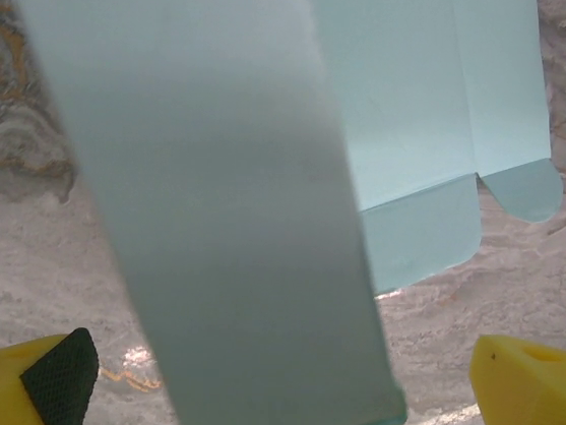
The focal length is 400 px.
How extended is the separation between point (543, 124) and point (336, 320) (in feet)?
0.64

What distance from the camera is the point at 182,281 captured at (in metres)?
0.07

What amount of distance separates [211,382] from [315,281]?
0.03m

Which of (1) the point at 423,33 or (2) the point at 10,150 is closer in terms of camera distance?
(2) the point at 10,150

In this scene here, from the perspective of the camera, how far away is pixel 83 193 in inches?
5.87

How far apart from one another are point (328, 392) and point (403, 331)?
5.69 inches

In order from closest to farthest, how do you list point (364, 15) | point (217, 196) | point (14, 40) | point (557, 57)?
1. point (217, 196)
2. point (14, 40)
3. point (364, 15)
4. point (557, 57)

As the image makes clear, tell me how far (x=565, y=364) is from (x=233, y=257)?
6.4 centimetres

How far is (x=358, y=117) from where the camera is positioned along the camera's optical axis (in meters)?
0.18

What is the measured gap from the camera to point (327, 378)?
72 millimetres

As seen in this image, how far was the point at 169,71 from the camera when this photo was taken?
0.06m

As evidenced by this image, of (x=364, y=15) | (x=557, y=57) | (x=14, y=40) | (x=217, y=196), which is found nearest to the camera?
(x=217, y=196)

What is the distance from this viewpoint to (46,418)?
0.08 meters

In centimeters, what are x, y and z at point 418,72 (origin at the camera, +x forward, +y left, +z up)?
(18.0, -6.1, 6.3)

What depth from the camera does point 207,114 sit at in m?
0.06

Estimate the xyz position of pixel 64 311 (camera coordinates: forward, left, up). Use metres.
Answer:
(0.155, 0.086, -0.039)

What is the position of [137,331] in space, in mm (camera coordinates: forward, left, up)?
(165, 61, -50)

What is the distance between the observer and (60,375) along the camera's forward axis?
0.08 meters

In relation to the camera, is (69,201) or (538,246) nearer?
(69,201)

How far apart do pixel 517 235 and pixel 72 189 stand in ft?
0.71

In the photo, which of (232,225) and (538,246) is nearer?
(232,225)

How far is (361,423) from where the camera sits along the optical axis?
0.07 meters
